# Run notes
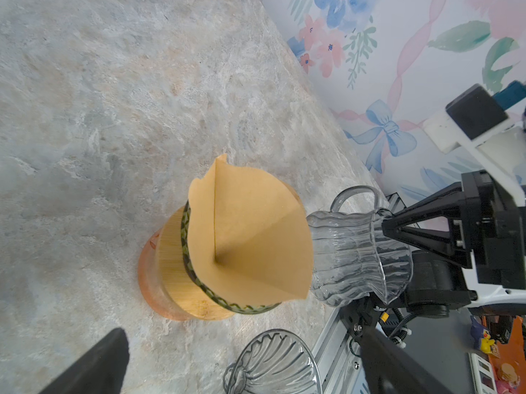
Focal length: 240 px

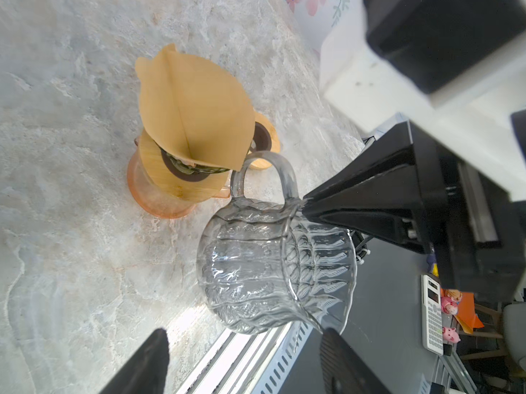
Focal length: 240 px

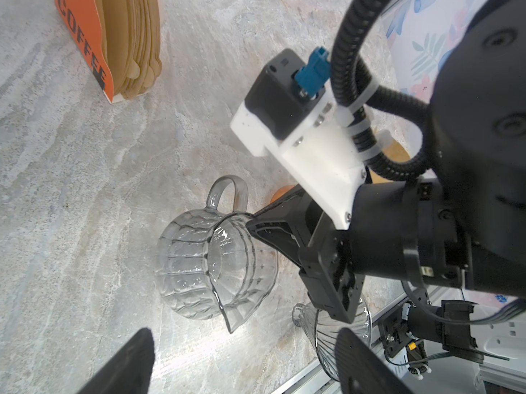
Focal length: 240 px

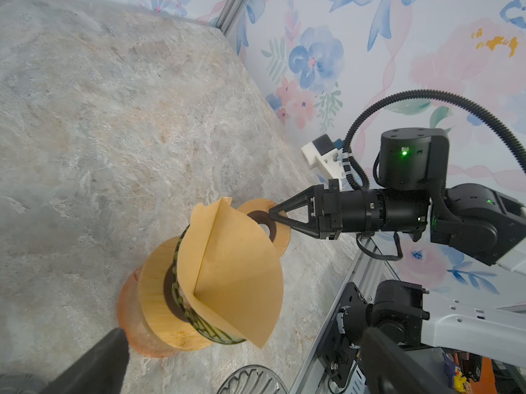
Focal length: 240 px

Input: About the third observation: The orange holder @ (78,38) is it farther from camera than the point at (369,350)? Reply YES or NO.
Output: YES.
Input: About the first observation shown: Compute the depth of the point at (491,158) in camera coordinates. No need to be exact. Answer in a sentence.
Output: It's about 21 cm away.
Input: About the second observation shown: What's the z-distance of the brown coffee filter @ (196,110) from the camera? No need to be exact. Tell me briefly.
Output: 21 cm.
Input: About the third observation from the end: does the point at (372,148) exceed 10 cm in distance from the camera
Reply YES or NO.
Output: YES.
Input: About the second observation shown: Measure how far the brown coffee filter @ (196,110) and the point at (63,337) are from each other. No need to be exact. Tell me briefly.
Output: About 26 cm, straight-line.
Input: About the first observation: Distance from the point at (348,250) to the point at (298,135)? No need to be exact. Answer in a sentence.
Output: I'd say 30 cm.
